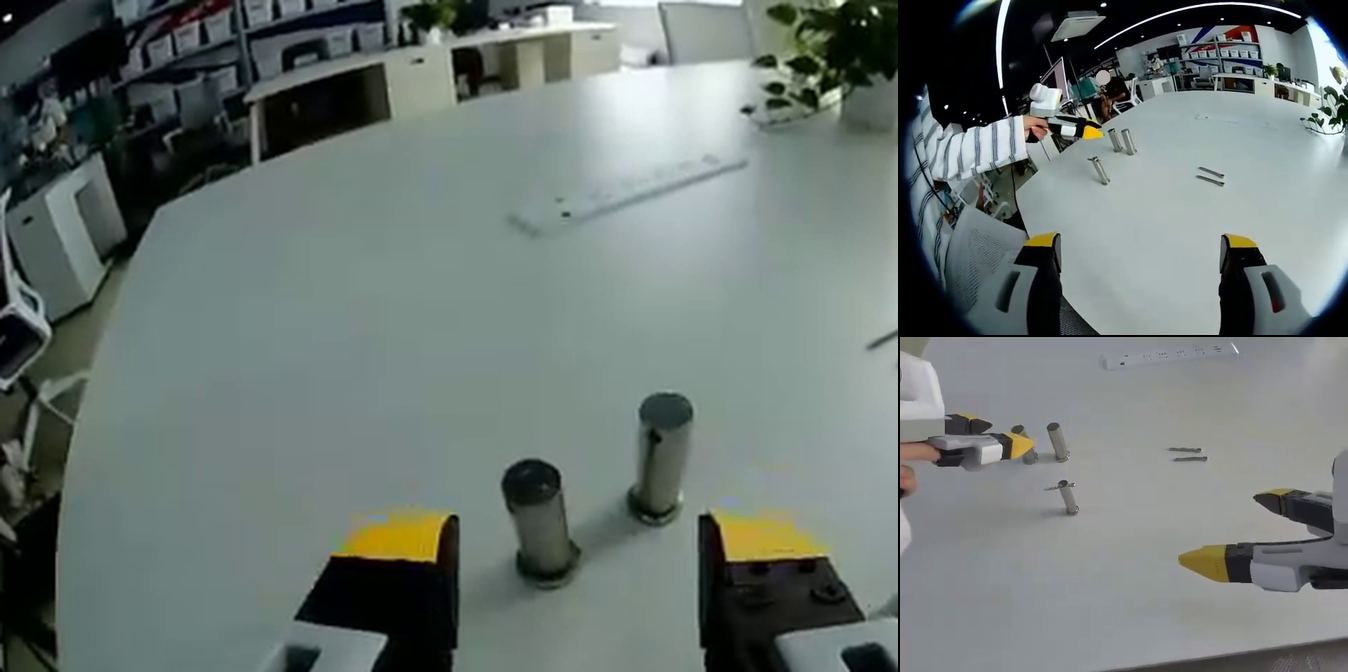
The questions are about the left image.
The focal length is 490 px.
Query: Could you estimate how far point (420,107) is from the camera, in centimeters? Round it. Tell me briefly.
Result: Maybe 257 centimetres.
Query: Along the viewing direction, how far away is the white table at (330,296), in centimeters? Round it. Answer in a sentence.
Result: The camera is 39 centimetres from the white table at (330,296).
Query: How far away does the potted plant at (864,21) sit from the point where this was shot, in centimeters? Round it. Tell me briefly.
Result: Roughly 43 centimetres from the viewpoint.
